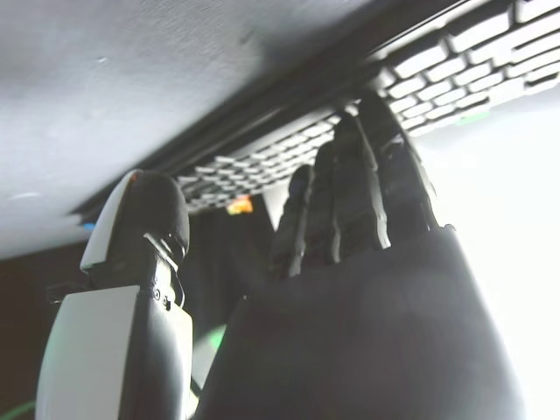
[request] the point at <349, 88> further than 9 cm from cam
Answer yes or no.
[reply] Yes
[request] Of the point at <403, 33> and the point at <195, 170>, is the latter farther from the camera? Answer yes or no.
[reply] Yes
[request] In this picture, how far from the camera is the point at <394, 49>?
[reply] Approximately 12.4 cm
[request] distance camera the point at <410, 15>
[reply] Approximately 11.2 cm
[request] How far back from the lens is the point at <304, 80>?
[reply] Approximately 14.3 cm
